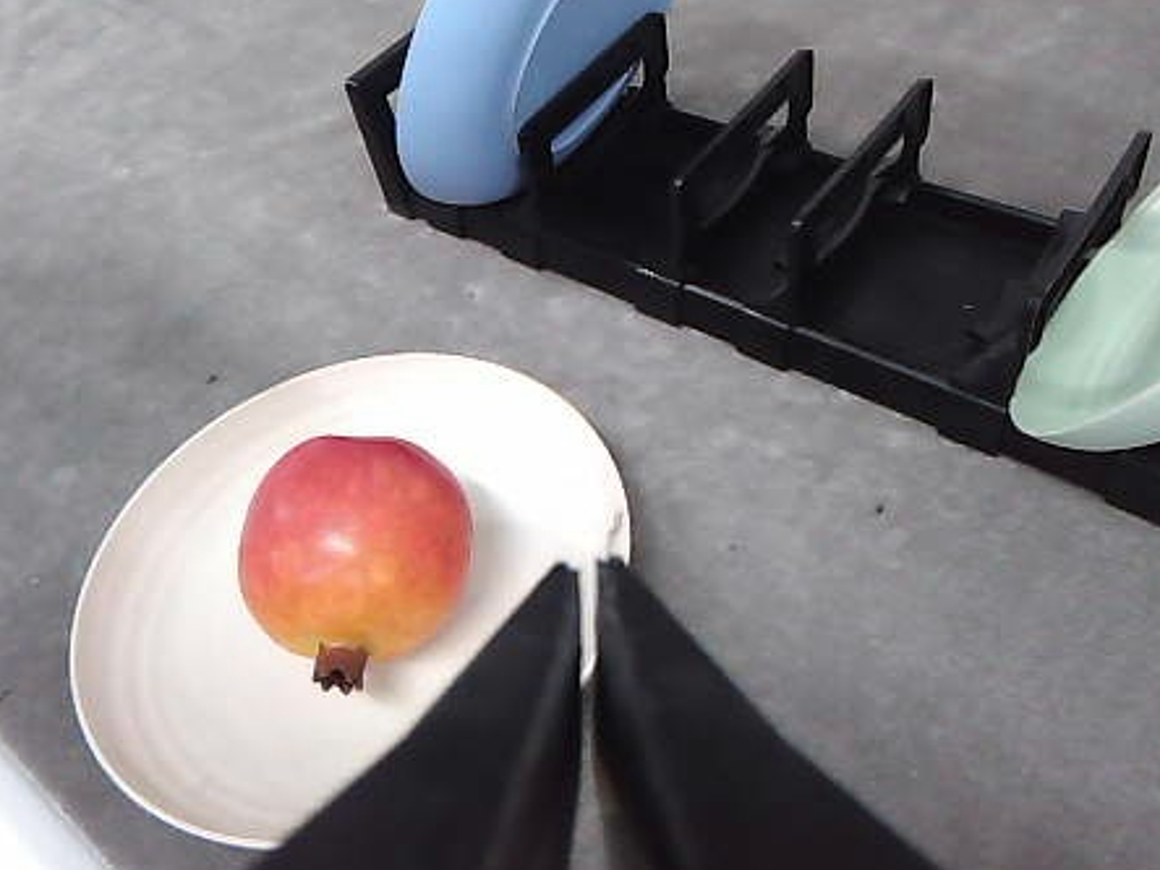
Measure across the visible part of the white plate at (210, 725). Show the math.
Actual span: about 20.2 cm
Edges: (82, 720), (598, 439)
Span in pixels = sqrt((598 - 82)^2 + (720 - 439)^2) = 588 px
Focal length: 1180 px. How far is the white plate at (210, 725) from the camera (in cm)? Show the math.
Distance from the camera = focal length * actual span / span in pixels = 1180 * 20.2 / 588 = 40.5 cm
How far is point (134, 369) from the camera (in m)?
0.550
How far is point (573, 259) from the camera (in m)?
0.536
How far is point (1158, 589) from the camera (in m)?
0.395
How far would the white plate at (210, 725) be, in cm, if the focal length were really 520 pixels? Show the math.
Distance from the camera = focal length * actual span / span in pixels = 520 * 20.2 / 588 = 17.9 cm
